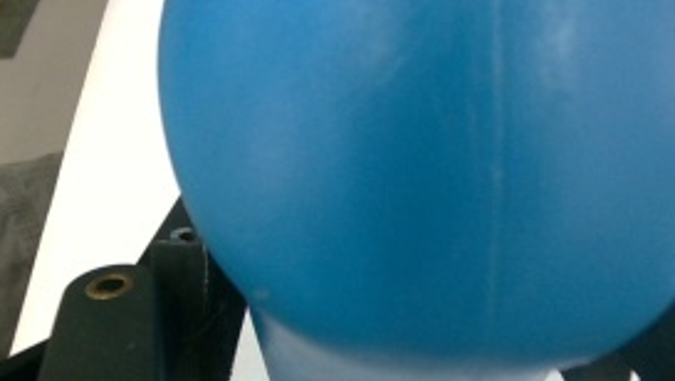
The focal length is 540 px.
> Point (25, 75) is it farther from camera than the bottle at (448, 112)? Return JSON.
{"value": true}
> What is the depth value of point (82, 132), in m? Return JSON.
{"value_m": 0.303}
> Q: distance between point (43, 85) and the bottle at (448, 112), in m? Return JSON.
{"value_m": 1.369}
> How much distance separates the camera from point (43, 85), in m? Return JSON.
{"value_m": 1.208}
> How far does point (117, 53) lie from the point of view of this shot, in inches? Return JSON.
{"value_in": 13.2}
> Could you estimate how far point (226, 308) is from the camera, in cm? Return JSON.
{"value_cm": 8.2}
